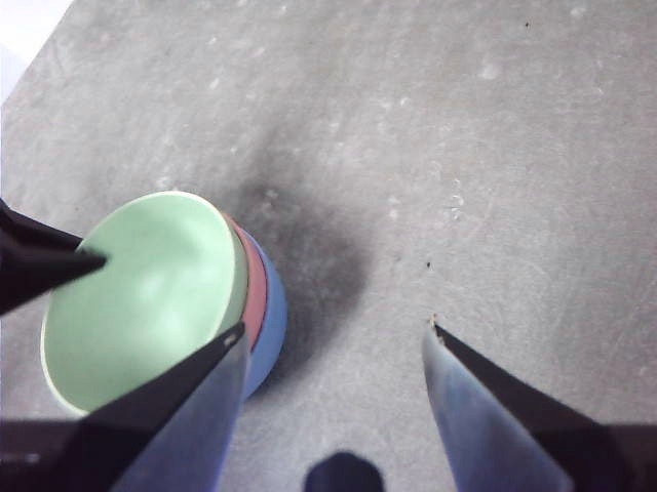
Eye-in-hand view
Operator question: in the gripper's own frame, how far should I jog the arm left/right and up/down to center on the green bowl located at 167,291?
12.6 centimetres left and 8.6 centimetres down
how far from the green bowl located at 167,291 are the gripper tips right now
24.7 centimetres
